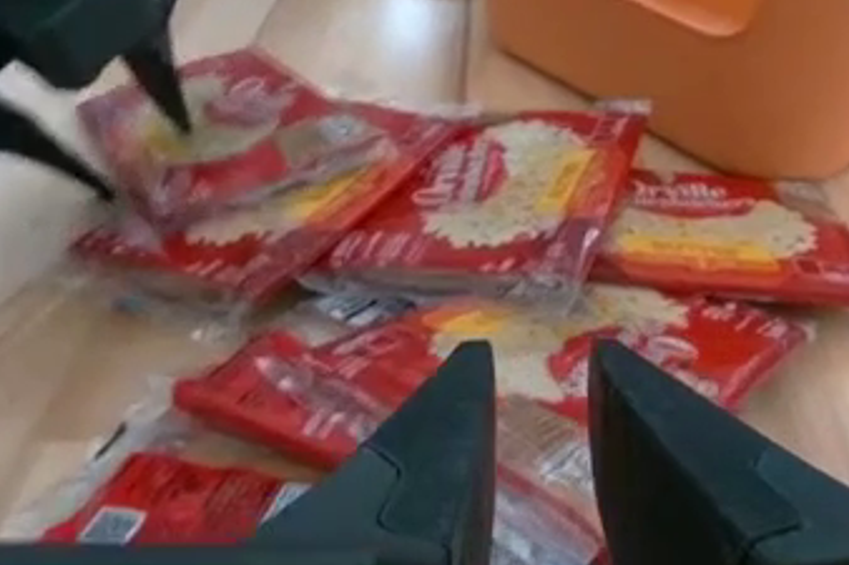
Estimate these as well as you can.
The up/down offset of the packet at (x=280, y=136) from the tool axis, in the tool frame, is 3.8 centimetres down.
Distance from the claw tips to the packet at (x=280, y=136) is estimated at 30.0 centimetres.
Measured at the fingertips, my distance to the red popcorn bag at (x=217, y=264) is 23.1 centimetres.
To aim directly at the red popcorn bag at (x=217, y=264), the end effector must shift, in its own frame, down.
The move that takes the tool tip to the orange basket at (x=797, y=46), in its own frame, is 13.1 centimetres to the right, 0.7 centimetres up and 26.5 centimetres forward.
